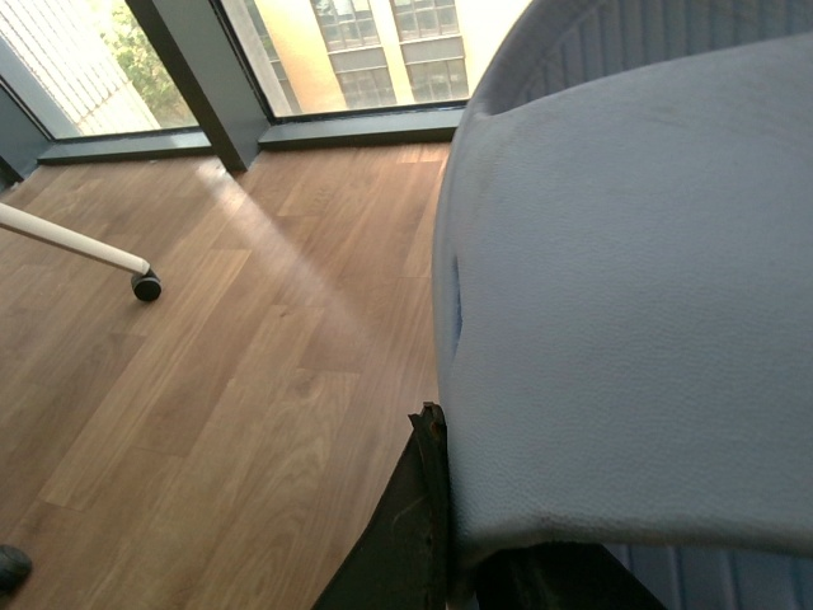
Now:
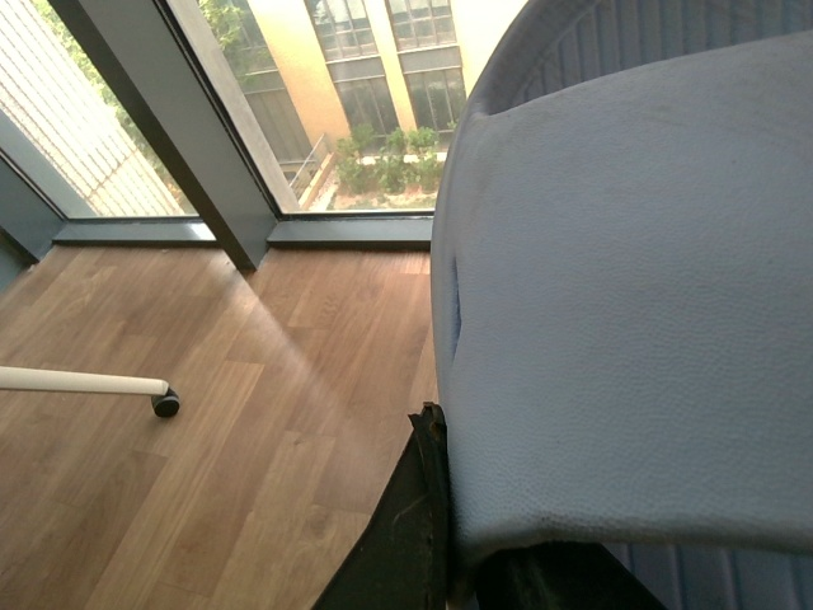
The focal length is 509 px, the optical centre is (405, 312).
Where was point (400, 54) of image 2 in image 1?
[403, 44]
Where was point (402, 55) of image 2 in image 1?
[404, 45]
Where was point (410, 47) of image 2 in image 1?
[413, 38]
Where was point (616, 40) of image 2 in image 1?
moved
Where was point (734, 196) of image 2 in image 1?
moved
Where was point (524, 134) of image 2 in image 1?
on the gripper
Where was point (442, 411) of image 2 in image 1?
on the gripper
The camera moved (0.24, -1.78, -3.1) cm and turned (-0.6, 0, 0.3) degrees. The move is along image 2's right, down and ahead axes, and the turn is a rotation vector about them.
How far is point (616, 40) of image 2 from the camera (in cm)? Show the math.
Same point in image 1: it moved, so can't triangulate
Depth ~ 12.3 cm
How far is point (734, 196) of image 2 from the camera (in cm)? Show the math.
Same point in image 1: it moved, so can't triangulate
Depth ~ 6.4 cm
